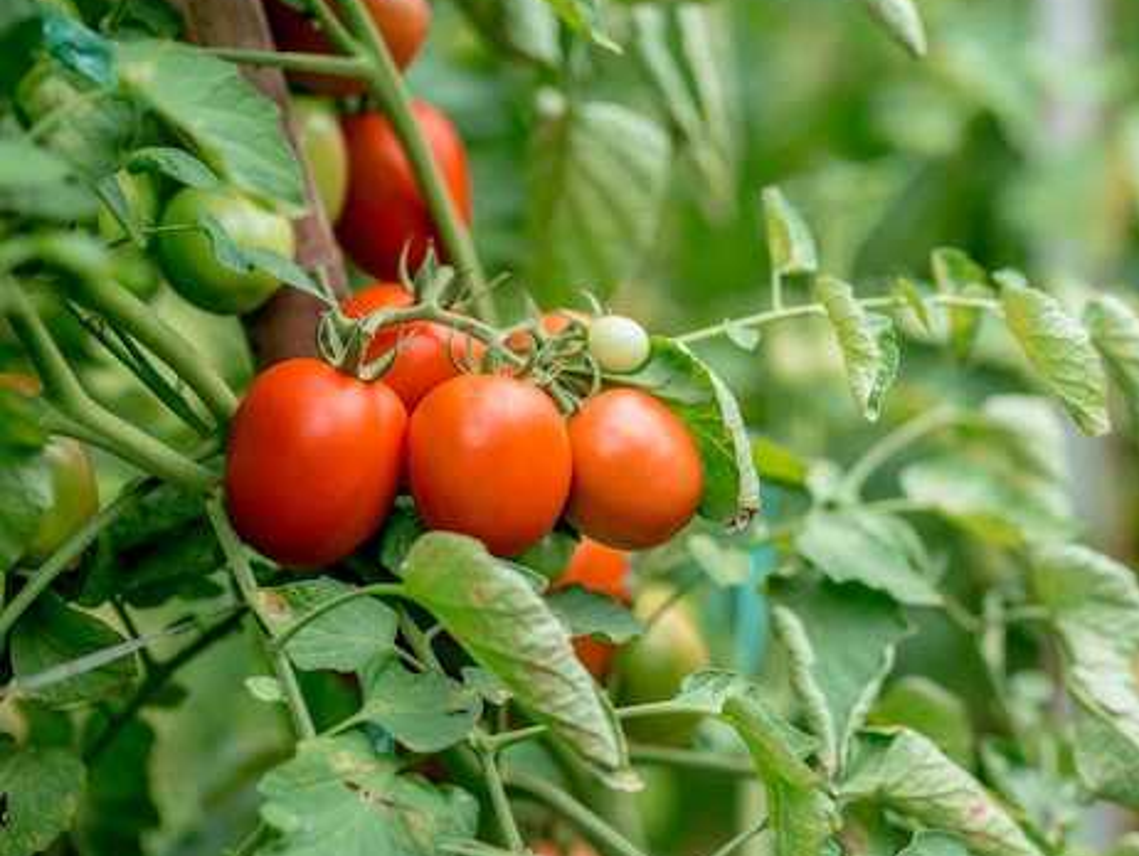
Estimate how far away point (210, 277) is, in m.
1.315
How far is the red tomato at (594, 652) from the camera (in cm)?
137.0
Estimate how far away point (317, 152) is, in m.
1.383
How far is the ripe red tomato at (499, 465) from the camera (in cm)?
125.8
